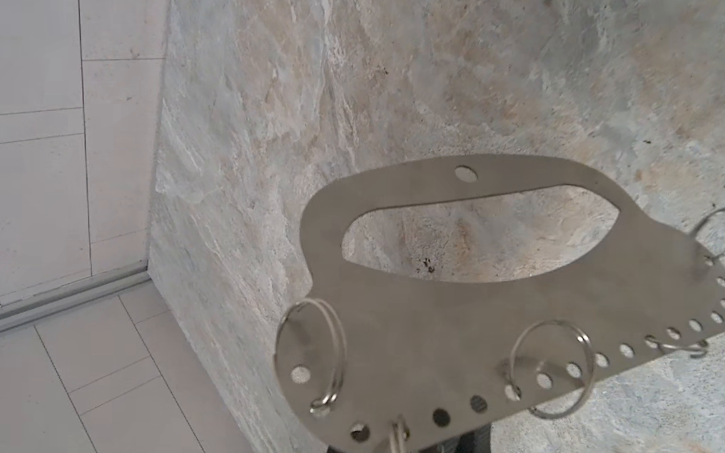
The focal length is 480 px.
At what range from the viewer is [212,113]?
533mm

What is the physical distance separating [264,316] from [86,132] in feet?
1.002

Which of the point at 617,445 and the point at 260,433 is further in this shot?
the point at 260,433

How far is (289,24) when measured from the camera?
401 mm

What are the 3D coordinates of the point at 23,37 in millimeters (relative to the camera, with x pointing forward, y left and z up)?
(518, 325, 169)

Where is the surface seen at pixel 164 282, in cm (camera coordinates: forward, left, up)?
(79.5, 31.1, -8.7)

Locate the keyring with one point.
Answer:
(438, 334)

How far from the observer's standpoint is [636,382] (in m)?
0.254

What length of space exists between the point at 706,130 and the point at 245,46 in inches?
14.75

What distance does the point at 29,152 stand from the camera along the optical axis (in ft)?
1.998

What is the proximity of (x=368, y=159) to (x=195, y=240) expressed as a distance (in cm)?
36.8

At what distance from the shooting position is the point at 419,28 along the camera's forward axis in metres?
0.308

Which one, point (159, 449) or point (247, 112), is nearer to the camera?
point (247, 112)

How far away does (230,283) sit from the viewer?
617 millimetres

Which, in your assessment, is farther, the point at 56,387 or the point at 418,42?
the point at 56,387

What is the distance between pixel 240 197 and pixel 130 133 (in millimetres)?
229

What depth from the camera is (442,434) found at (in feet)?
0.345

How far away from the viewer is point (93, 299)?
832 mm
